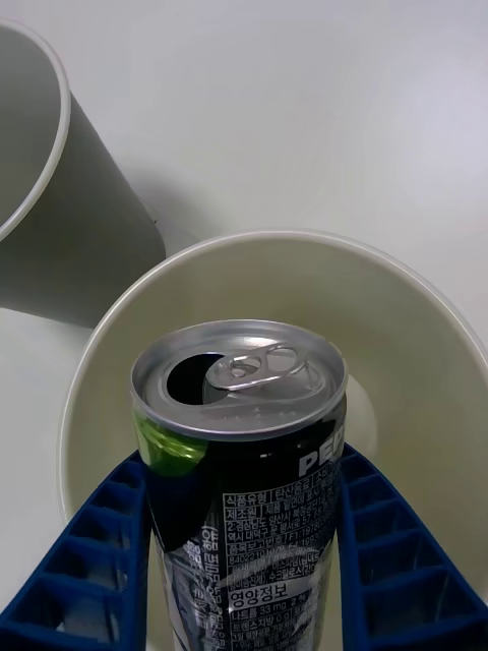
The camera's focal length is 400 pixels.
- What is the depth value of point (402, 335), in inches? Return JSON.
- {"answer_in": 9.1}
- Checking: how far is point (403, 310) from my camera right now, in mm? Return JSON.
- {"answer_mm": 213}
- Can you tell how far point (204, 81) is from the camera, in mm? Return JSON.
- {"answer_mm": 510}
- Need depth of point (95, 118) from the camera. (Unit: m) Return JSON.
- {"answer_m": 0.535}
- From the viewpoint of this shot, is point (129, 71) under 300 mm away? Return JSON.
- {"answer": false}
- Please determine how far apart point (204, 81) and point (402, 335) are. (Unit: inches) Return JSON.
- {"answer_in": 17.6}
